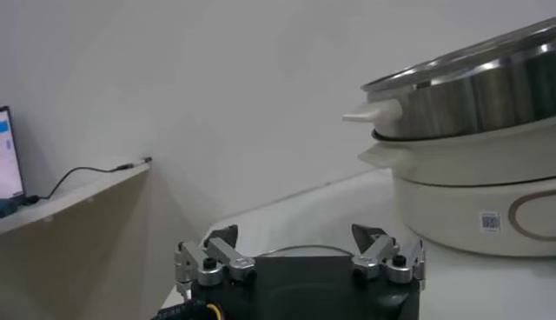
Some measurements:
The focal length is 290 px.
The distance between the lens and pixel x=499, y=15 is 0.635 m.
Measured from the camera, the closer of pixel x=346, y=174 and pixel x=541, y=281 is pixel x=541, y=281.
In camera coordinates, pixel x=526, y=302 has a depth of 0.250 m.
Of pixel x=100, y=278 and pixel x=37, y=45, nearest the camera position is pixel x=37, y=45.
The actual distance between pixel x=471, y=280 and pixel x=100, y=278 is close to 0.944 m.
